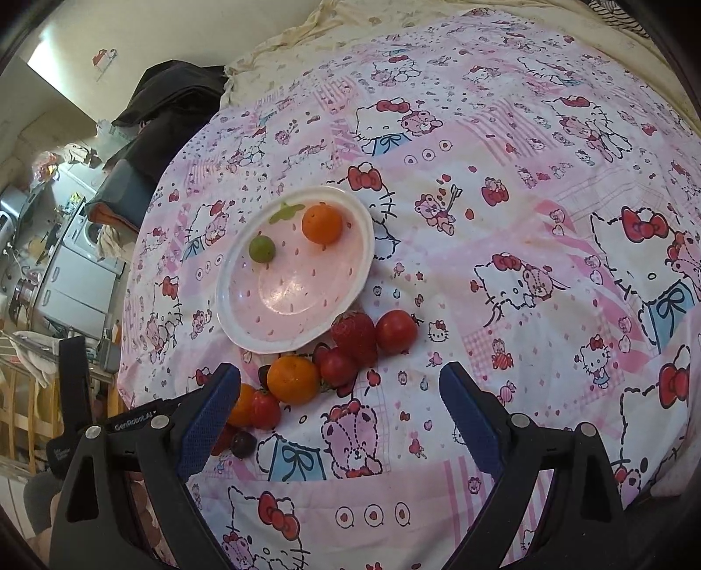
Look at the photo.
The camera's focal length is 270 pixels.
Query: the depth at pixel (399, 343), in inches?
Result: 7.6
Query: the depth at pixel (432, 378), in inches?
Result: 7.0
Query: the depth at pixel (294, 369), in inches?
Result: 8.3
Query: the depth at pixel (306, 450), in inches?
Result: 7.2
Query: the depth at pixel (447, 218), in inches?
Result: 8.8
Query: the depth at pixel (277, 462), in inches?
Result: 7.3
